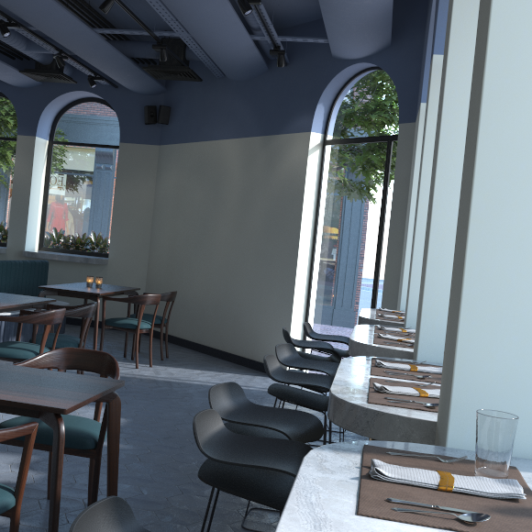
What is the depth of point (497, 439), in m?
1.575
